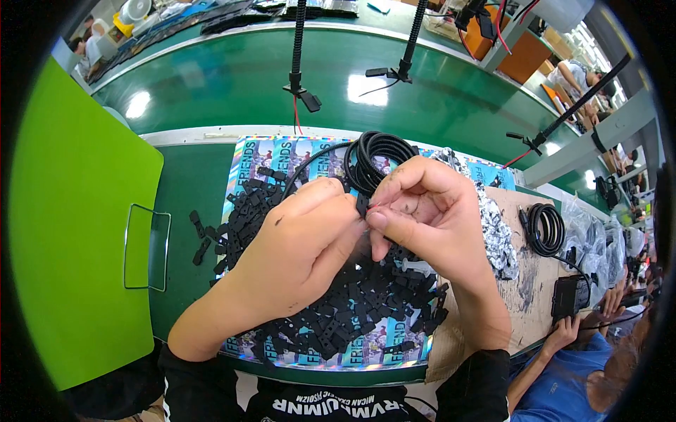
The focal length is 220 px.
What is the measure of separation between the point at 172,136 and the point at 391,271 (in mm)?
508

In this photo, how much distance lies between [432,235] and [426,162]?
5.0 centimetres

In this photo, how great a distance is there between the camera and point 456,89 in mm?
656

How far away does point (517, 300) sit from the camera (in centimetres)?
30.4

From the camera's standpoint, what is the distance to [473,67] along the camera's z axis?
520mm

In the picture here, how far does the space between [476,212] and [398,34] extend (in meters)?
0.646

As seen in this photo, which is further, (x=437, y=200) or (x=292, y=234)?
(x=437, y=200)

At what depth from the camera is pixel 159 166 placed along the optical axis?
1.009 feet

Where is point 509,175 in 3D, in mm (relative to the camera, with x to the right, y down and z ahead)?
(385, -91, 375)

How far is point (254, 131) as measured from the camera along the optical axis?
1.166 feet

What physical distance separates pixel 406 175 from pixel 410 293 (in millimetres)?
235

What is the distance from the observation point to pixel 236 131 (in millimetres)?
353

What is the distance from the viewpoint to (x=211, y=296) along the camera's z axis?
0.565ft

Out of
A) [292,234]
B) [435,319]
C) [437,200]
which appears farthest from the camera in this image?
[435,319]

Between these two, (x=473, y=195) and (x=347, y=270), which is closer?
(x=473, y=195)

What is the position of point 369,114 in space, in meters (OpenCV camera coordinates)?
(0.264, -0.913, 1.786)

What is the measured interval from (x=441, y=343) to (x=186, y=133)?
63.2cm

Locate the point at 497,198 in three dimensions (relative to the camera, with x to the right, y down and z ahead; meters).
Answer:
(0.319, -0.035, 0.354)

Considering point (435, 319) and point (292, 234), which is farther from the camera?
point (435, 319)

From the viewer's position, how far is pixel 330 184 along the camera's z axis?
0.494 feet

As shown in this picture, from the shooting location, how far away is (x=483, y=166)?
369mm

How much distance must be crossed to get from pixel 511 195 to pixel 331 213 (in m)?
0.437

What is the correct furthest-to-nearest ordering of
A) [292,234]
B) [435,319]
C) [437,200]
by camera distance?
[435,319] > [437,200] > [292,234]
